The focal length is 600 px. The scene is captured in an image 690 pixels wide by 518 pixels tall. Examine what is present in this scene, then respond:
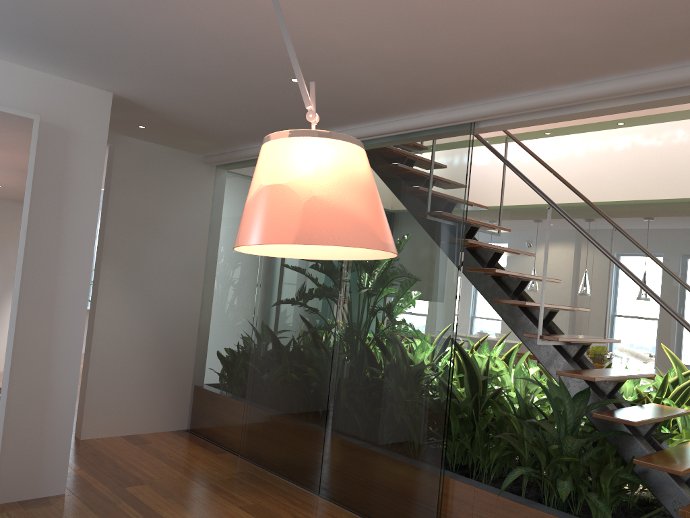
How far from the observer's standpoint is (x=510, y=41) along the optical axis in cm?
234

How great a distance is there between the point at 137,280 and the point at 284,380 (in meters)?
1.54

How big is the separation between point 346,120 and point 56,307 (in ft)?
6.55

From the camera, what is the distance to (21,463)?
10.7ft

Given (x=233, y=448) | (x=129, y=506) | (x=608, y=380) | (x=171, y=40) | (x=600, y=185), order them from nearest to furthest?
(x=171, y=40) < (x=608, y=380) < (x=129, y=506) < (x=233, y=448) < (x=600, y=185)

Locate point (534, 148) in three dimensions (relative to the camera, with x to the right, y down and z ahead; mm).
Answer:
(1757, -1024, 5554)

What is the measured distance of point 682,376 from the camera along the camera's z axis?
3.96m

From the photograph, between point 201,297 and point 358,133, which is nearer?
point 358,133

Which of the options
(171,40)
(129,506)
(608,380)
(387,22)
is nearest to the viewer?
(387,22)

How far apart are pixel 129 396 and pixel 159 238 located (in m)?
1.29

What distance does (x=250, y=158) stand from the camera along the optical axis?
15.5 ft

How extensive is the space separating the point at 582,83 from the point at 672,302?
2.74 meters

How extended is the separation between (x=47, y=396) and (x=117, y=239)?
5.27 ft

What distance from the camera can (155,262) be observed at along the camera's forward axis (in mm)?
4877

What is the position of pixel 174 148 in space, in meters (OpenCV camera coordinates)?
(-1.42, -0.91, 4.96)

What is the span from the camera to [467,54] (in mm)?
2498

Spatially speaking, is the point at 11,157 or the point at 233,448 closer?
the point at 11,157

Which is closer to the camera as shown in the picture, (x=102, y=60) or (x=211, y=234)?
(x=102, y=60)

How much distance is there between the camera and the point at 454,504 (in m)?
3.14

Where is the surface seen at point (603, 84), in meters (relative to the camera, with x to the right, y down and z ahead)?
(1.13, -0.76, 2.61)

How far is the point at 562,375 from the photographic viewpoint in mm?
2971

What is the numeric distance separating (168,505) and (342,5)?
9.24 feet

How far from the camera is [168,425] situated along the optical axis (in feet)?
16.4
